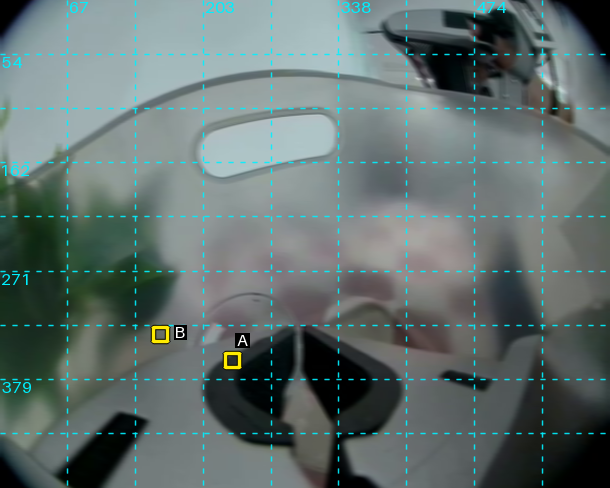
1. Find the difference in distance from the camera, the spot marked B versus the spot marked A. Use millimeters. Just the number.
51
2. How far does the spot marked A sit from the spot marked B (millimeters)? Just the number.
120
